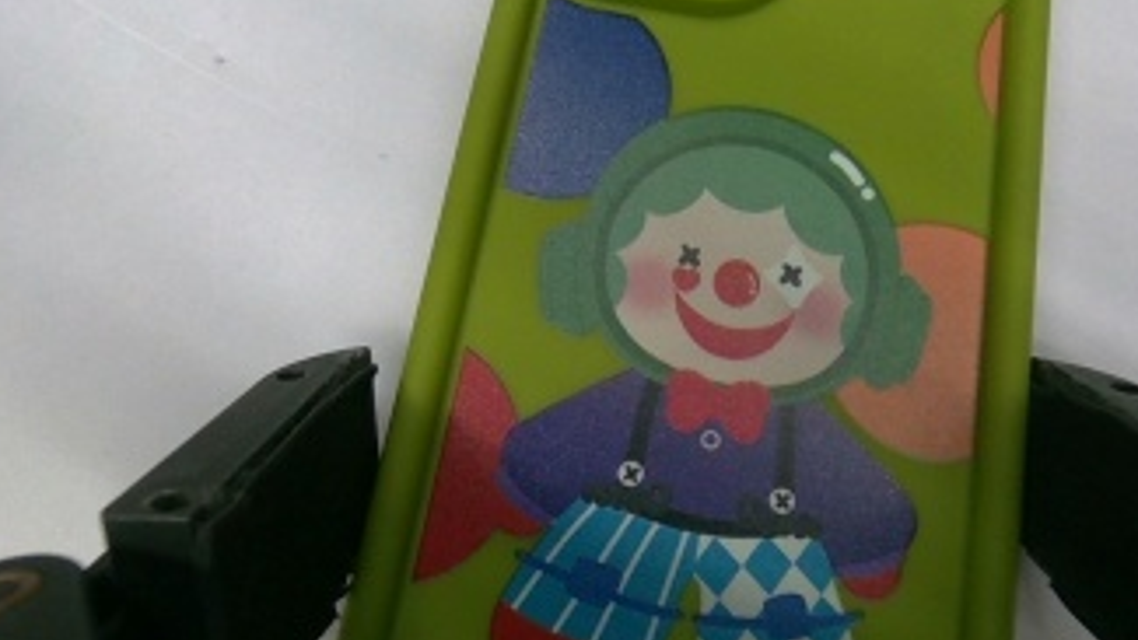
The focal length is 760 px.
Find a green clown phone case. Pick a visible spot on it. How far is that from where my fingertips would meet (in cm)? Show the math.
Where the fingertips would meet: at (676, 390), depth ≈ 11.2 cm
Green clown phone case: at (691, 547), depth ≈ 8.9 cm
Forward = object depth - fingertip depth = 8.9 - 11.2 = -2.3 cm
Right of the fingertips ≈ 0.0 cm
Down from the fingertips ≈ 1.7 cm
Straight-line distance = √(forward² + right² + down²) = √((-2.3)² + 0.0² + 1.7²) = 2.9 cm
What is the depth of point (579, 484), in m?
0.090
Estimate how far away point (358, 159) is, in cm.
11.1
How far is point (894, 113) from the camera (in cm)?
10.1
